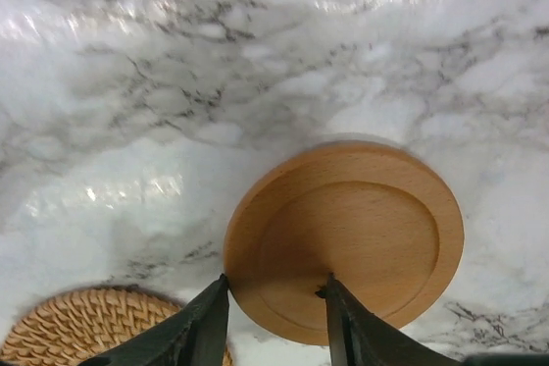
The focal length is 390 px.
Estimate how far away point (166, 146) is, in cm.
12.2
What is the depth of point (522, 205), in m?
0.14
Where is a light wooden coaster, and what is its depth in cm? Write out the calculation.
Position in the image: (356, 211)
Endpoints: (224, 267), (460, 214)
Apparent size = √((460 − 224)² + (267 − 214)²) = 242 px
Actual size ≈ 8.8 cm
Depth = focal length × actual size / apparent size = 390 × 8.8 / 242 = 14.2 cm
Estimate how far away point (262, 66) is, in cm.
11.1
